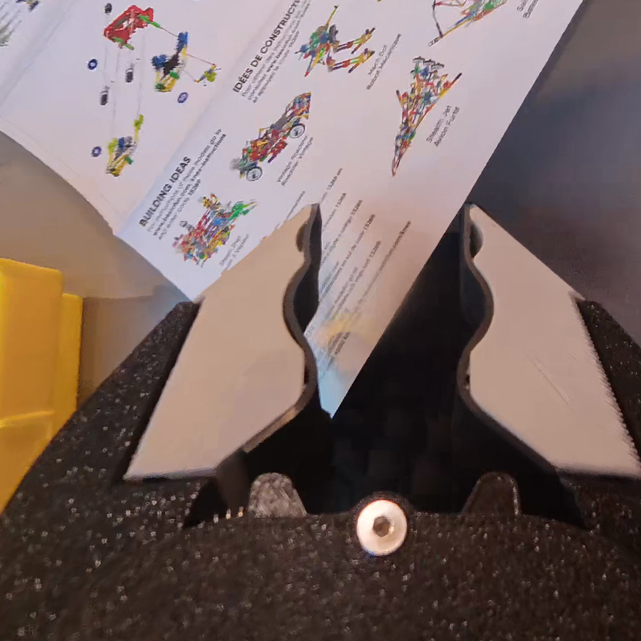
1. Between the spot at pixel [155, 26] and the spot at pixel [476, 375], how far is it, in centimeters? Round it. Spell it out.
Twenty-seven centimetres
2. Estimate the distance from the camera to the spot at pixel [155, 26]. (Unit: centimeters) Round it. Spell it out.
Twenty-four centimetres
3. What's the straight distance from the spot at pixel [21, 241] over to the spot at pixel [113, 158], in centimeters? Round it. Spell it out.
Eight centimetres
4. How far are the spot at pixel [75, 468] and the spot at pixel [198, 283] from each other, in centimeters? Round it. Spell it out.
Fifteen centimetres
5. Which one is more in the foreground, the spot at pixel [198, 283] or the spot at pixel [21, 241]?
The spot at pixel [198, 283]
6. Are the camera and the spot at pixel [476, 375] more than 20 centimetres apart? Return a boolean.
False
